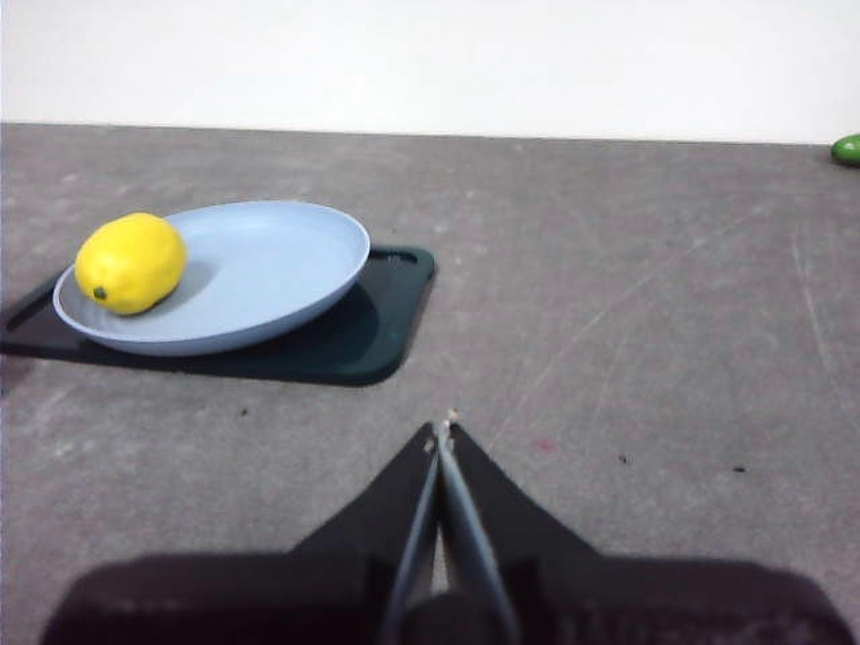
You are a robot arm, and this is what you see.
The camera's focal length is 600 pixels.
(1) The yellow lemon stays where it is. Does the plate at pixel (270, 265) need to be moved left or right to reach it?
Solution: left
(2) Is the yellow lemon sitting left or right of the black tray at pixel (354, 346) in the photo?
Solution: left
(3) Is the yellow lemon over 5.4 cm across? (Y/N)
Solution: Y
